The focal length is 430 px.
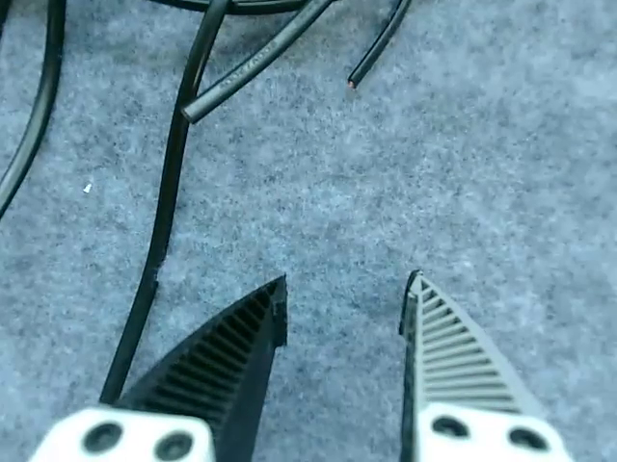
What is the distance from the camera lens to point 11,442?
0.466ft

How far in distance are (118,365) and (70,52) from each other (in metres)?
0.10

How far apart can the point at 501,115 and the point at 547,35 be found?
2.6 cm

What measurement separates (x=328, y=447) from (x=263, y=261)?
0.188ft

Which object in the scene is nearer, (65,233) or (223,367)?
(223,367)

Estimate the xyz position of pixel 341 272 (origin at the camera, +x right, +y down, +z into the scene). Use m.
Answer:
(0.010, 0.012, 0.129)

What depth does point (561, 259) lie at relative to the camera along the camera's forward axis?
12.0 centimetres

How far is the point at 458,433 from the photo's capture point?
74 mm

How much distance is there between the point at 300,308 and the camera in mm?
130

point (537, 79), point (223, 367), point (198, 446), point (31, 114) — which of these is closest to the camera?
point (198, 446)

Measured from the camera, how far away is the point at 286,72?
0.440 feet

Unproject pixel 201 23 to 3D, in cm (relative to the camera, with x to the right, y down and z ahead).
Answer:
(-3.4, -6.6, 13.9)

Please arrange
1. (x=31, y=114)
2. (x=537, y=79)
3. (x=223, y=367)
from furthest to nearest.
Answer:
(x=31, y=114) → (x=537, y=79) → (x=223, y=367)

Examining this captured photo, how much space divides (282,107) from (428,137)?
0.146 feet

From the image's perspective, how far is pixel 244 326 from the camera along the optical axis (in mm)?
107

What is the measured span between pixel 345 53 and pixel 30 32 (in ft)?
0.36

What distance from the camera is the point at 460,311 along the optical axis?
0.10 m

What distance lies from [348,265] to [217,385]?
0.05 meters

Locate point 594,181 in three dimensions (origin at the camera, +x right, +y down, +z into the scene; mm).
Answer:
(78, -14, 120)

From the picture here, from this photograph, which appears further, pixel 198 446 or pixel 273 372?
pixel 273 372

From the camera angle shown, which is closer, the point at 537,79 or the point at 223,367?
the point at 223,367

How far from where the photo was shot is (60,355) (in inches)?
5.53

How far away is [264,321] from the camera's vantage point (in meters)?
0.11
